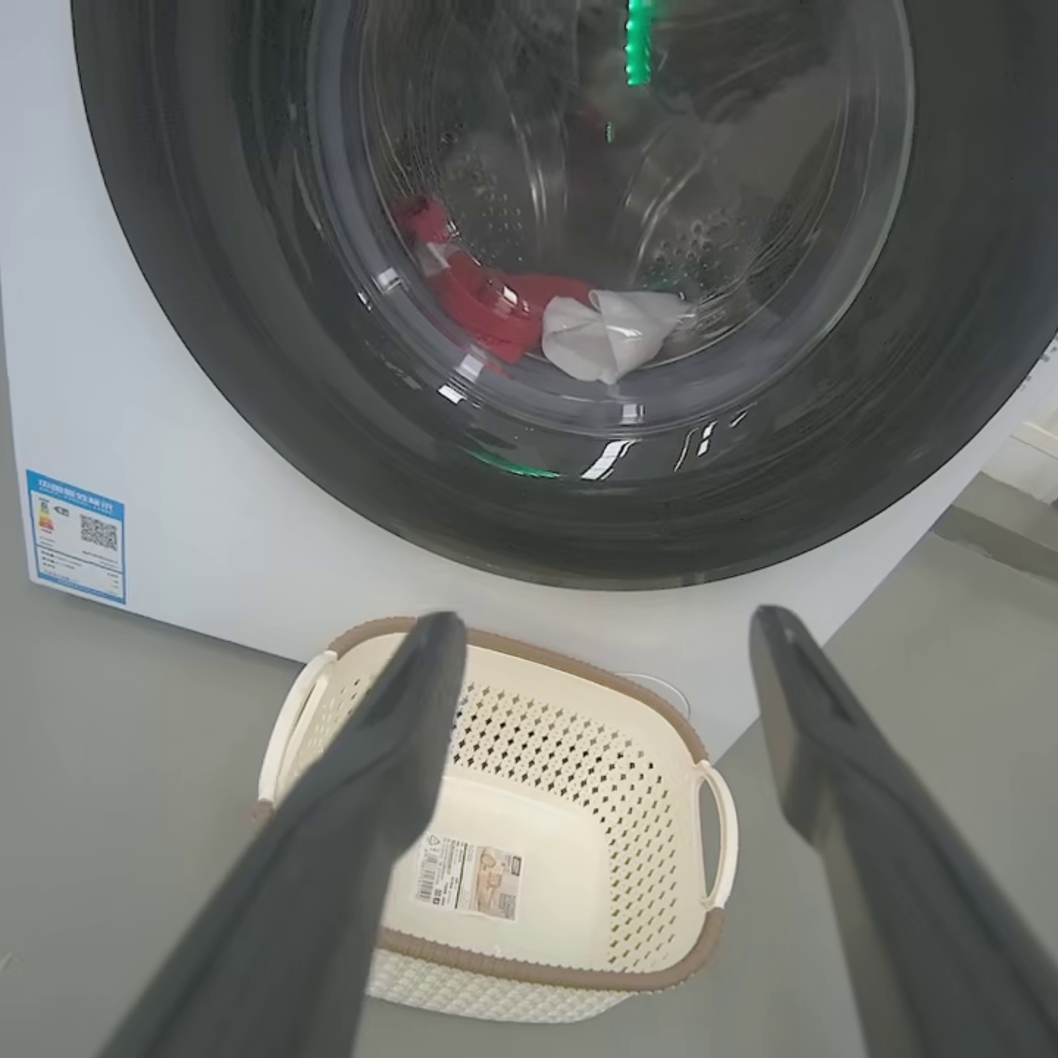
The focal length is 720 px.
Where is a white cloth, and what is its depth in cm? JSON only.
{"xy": [601, 335], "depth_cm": 51.2}
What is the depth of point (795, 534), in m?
0.452
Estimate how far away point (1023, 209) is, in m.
0.342
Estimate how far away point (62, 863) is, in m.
0.468
